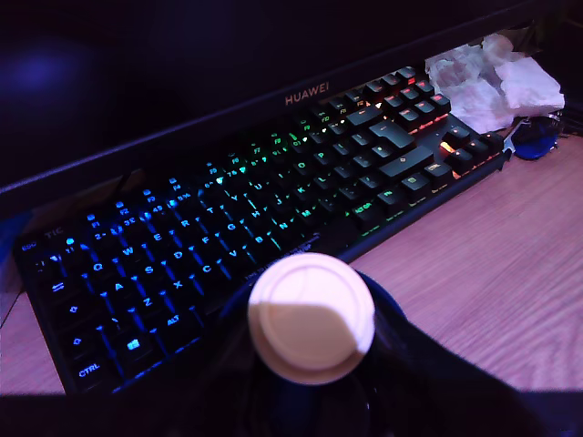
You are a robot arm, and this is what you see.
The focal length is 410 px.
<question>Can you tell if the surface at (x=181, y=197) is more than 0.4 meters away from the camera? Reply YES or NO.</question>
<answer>NO</answer>
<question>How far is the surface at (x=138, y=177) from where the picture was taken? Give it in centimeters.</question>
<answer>Looks like 29.3 centimeters.</answer>
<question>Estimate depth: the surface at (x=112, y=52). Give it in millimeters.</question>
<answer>167 millimeters from the camera.</answer>
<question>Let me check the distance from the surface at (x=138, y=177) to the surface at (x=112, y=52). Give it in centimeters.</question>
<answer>It comes to 13.6 centimeters.</answer>
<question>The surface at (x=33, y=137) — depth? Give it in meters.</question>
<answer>It's roughly 0.171 meters from the lens.</answer>
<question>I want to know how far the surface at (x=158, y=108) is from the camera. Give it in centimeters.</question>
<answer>The camera is 19.3 centimeters from the surface at (x=158, y=108).</answer>
